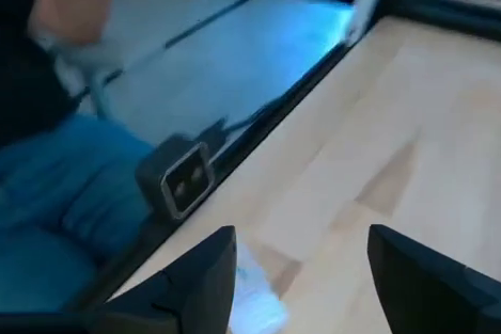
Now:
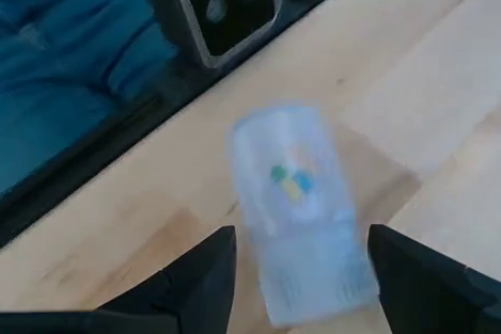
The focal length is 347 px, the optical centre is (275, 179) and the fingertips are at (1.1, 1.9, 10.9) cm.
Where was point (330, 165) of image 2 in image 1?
[254, 264]
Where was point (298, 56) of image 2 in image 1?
[226, 203]
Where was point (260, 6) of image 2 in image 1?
[202, 182]
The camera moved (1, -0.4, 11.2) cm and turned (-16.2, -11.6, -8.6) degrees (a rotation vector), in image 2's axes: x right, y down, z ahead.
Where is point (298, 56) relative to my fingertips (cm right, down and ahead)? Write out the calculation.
Match in image 1: (226, 203)
Lens distortion: small
With the camera's turn undone = (226, 203) rotated by (16.2, 11.6, 8.6) degrees = (301, 102)
Parallax in y = 102 - 56 = 46 px
Pixels from centre = 102 - 179 = -77 px
Depth = (focal length * move down - pixels from centre * move ahead) / parallax = (347 * (-0.4) - (-77) * 11.2) / 46 = (-138.8 - (-862.4)) / 46 = 723.6 / 46 = 15.7 cm
Right of the camera = (x - centre x) * depth / focal length = (298 - 275) * 15.7 / 347 = 1.0 cm
Down from the camera = (y - centre y) * depth / focal length = (56 - 179) * 15.7 / 347 = -5.6 cm
Offset = (right, down, depth) - fingertips = (1.0, -5.6, 15.7) - (1.1, 1.9, 10.9) = (-0.1, -7.5, 4.8) cm
Would the fingertips close on that exact spot? no
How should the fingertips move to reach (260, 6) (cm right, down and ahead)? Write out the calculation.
Match in image 1: (202, 182)
Lens distortion: small
With the camera's turn undone = (202, 182) rotated by (16.2, 11.6, 8.6) degrees = (280, 76)
Parallax in y = 76 - 6 = 70 px
Pixels from centre = 76 - 179 = -103 px
Depth = (focal length * move down - pixels from centre * move ahead) / parallax = (347 * (-0.4) - (-103) * 11.2) / 70 = (-138.8 - (-1153.6)) / 70 = 1014.8 / 70 = 14.5 cm
Right of the camera = (x - centre x) * depth / focal length = (260 - 275) * 14.5 / 347 = -0.6 cm
Down from the camera = (y - centre y) * depth / focal length = (6 - 179) * 14.5 / 347 = -7.2 cm
Offset = (right, down, depth) - fingertips = (-0.6, -7.2, 14.5) - (1.1, 1.9, 10.9) = (-1.7, -9.1, 3.6) cm
Would the fingertips close on that exact spot? no
